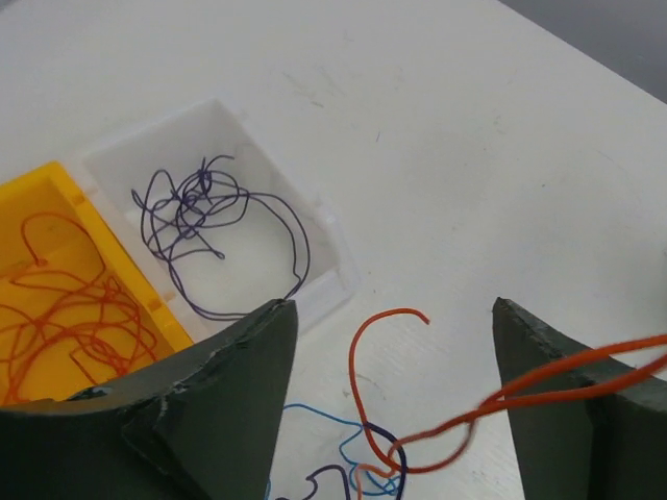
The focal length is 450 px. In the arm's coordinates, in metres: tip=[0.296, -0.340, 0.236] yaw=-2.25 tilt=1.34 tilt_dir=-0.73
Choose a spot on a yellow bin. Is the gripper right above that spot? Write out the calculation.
Yellow bin: at (62, 318)
Spot straight below the gripper: (335, 401)
Gap right in the picture ≈ -0.200 m
Gap up in the picture ≈ 0.050 m
Picture right, in the arm's axes = (cos(yaw), sin(yaw)) = (cos(-2.25), sin(-2.25)) = (-0.628, -0.778)
Picture up, in the arm's axes = (-sin(yaw), cos(yaw)) = (0.778, -0.628)
Move = gap right * picture right + gap up * picture up = -0.200 * (-0.628, -0.778) + 0.050 * (0.778, -0.628) = (0.165, 0.124) m
Target = tip + move = (0.296, -0.340) + (0.165, 0.124) = (0.461, -0.216) m
Distance to move = sqrt(0.165^2 + 0.124^2) = 0.206 m
Lined up (within 0.02 m)? 0.206 >= 0.02, so no
